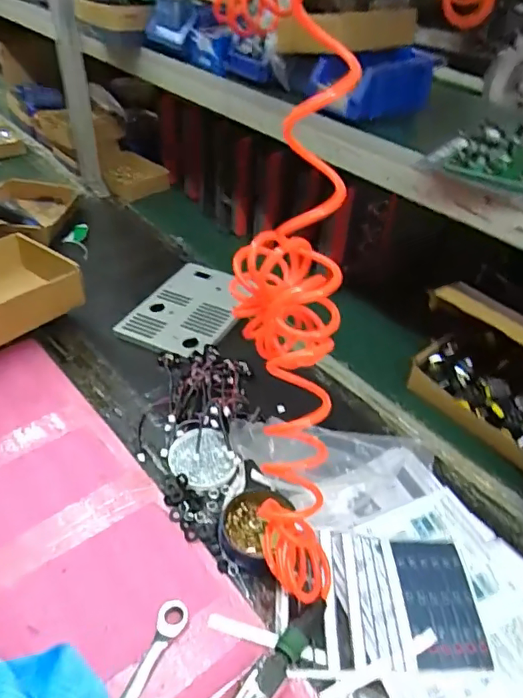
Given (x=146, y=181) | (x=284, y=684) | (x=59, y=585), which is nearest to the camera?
(x=284, y=684)

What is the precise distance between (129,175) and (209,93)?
2.381ft

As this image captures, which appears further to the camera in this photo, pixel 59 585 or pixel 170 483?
pixel 170 483

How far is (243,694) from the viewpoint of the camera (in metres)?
0.511

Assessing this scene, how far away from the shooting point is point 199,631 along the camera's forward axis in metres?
0.582

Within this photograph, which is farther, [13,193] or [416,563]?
[13,193]

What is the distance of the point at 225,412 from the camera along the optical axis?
79.0cm

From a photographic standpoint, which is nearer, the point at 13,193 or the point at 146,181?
the point at 13,193

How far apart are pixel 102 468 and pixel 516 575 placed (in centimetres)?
56.4

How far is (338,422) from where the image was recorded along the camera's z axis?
0.811 meters

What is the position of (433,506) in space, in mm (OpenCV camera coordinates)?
(237, 218, 718)

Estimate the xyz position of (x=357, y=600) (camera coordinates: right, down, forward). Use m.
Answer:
(0.114, 0.296, 0.614)

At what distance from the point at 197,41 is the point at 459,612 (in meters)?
1.030

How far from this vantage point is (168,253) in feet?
4.060

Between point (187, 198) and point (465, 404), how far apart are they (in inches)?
41.49

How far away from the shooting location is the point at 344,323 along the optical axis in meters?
1.013

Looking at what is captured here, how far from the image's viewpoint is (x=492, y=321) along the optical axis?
29.56 inches

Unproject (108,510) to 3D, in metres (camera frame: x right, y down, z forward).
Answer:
(-0.204, 0.215, 0.695)

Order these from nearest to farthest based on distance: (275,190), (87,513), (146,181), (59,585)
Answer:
(59,585)
(87,513)
(275,190)
(146,181)

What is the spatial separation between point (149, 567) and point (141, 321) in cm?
49.1

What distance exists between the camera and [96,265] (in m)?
1.152

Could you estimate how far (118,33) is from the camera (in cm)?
108.6

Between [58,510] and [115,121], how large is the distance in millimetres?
1295
